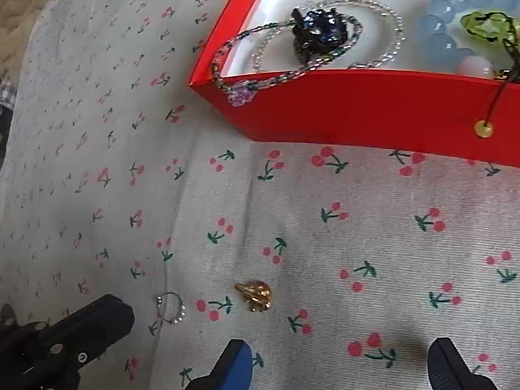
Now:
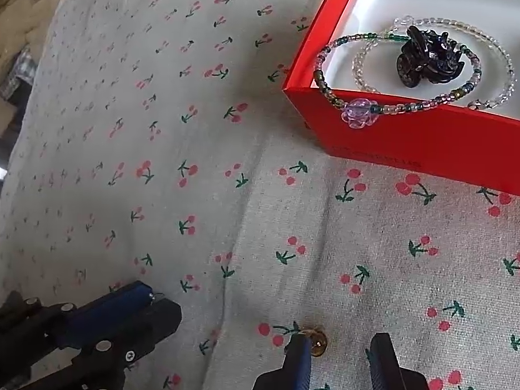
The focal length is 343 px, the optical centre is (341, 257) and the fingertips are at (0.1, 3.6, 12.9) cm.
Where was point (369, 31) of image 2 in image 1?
[271, 21]
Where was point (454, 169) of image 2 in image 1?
[358, 134]
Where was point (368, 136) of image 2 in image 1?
[271, 115]
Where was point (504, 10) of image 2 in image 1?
out of view
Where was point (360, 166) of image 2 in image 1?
[280, 146]
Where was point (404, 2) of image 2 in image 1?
out of view
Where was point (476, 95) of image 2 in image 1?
[357, 58]
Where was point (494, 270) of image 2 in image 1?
[405, 227]
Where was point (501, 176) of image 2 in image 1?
[402, 133]
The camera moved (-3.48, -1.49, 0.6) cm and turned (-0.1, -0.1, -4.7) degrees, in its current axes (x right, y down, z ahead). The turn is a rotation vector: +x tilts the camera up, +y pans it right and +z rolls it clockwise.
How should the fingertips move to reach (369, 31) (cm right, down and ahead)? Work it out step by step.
Match in image 1: (271, 21)
Lens distortion: too large to triangulate
Depth by eye ≈ 12.7 cm
Right of the camera ≈ 1.2 cm
Down from the camera ≈ -10.0 cm
Offset = (right, down, depth) - fingertips = (1.2, -10.0, 12.7) - (0.1, 3.6, 12.9) = (1.1, -13.6, -0.2) cm
Between the fingers? no
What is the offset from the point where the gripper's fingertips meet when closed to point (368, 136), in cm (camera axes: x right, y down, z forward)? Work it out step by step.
Match in image 1: (271, 115)
Lens distortion: significant, but it mostly cancels in the depth
Without the rotation = (271, 115) rotated by (0.1, 0.1, 4.7) degrees = (283, 109)
Disparity in x = 283 - 368 = -85 px
Pixels from centre = 283 - 341 = -58 px
Depth = (focal length · move right - pixels from centre · move ahead) / disparity = (343 · (-3.48) - (-58) · 0.6) / (-85) = (-1193.64 - (-34.8)) / (-85) = -1158.84 / (-85) = 13.6 cm
Right of the camera ≈ 1.1 cm
Down from the camera ≈ -5.0 cm
Offset = (right, down, depth) - fingertips = (1.1, -5.0, 13.6) - (0.1, 3.6, 12.9) = (1.0, -8.6, 0.7) cm
Between the fingers? no
